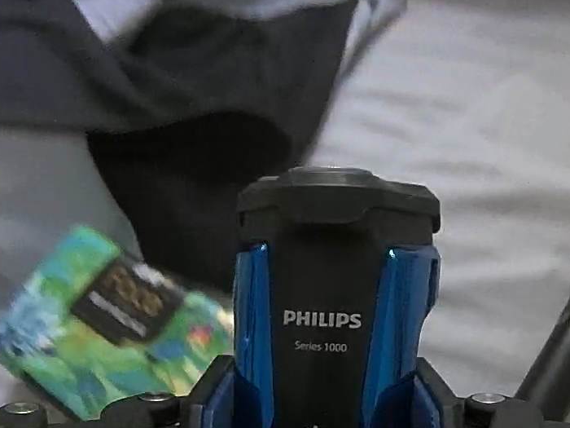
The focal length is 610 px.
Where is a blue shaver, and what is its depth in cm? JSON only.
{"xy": [338, 265], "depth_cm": 11.0}
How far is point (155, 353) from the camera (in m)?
0.277
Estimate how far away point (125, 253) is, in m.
0.316
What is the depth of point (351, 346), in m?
0.109
